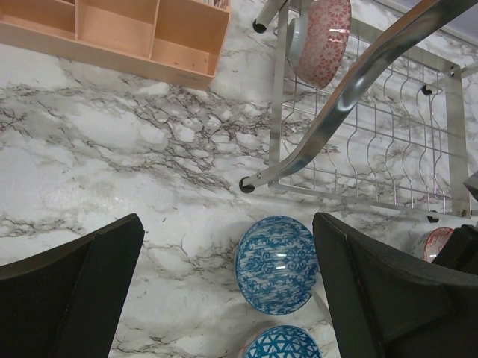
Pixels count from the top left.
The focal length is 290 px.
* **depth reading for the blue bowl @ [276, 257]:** 16.0 inches.
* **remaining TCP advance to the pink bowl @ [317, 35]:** 11.0 inches.
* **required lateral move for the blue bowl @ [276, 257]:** Right.
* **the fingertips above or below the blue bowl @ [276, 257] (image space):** Above.
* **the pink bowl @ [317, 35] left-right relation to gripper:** Right.
